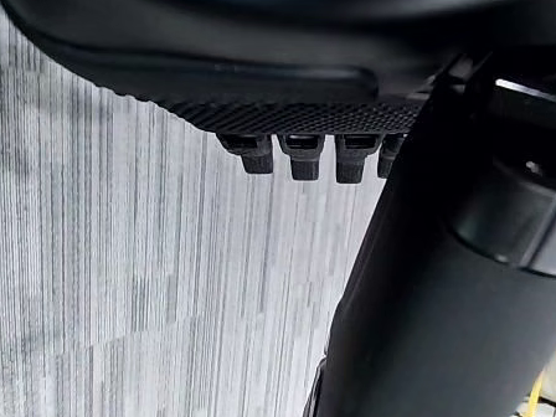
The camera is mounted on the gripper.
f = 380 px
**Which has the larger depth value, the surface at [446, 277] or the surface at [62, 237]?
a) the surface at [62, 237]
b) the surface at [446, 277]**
a)

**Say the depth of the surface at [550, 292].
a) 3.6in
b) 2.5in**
b)

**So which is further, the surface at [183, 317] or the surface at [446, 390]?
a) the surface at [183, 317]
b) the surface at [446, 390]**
a)

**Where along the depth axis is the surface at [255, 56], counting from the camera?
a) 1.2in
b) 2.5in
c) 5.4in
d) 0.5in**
b)

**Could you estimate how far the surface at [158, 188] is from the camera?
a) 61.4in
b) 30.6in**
b)

